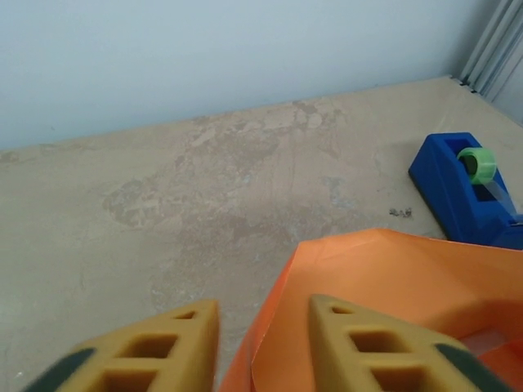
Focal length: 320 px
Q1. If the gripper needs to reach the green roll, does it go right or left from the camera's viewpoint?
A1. Right.

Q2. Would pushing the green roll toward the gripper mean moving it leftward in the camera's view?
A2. Yes.

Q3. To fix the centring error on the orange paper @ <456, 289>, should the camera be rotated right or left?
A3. Right.

